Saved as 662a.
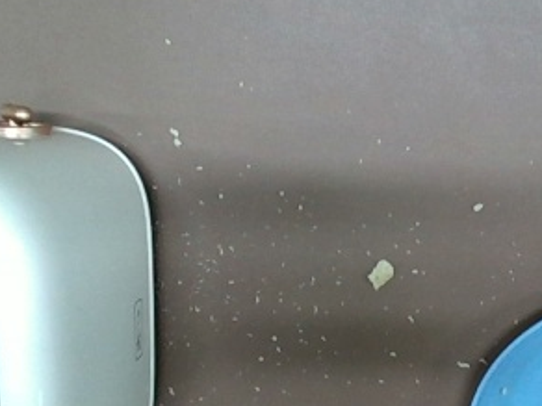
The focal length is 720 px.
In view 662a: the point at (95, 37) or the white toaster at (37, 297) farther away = the point at (95, 37)
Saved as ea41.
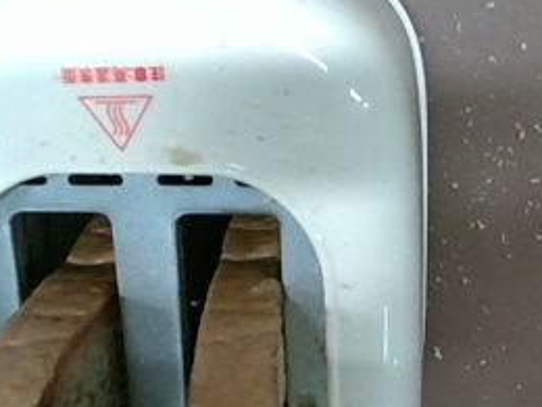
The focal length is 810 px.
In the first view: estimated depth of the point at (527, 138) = 17.1 inches
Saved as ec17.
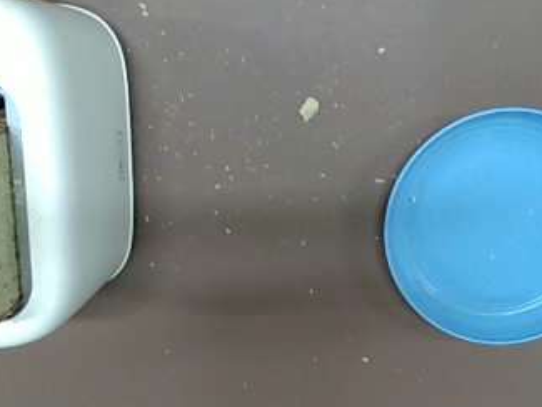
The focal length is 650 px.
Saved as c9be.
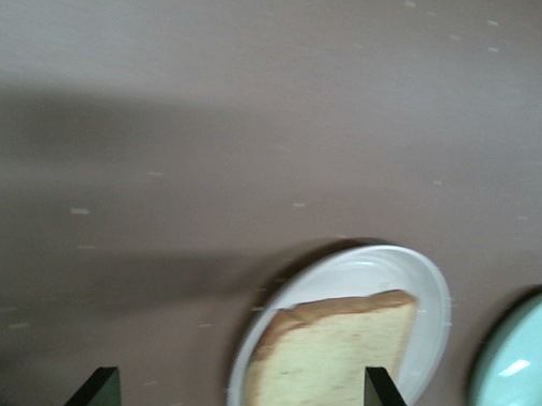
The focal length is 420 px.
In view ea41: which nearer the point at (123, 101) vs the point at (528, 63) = the point at (123, 101)
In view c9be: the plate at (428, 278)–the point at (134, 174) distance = 9.6 inches
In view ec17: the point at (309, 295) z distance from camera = 22.2 inches
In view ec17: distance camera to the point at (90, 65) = 17.4 inches
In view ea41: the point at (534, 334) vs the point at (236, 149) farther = the point at (534, 334)
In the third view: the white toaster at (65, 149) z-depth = 15.6 inches
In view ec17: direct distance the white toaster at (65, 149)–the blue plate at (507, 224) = 14.0 inches
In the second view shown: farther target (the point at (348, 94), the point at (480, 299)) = the point at (480, 299)
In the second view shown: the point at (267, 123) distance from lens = 7.2 inches
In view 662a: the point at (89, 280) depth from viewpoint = 14.7 inches
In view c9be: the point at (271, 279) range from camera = 11.4 inches
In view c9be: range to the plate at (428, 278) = 13.2 inches
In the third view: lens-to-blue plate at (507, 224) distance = 21.1 inches
